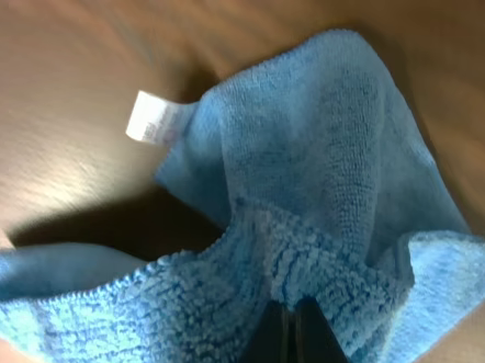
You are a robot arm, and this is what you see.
- the white tag, width
Report lengths in cm.
- 2.6 cm.
- So how far away from us is the white tag in this picture?
Options: 26.9 cm | 11.6 cm | 17.6 cm
- 17.6 cm
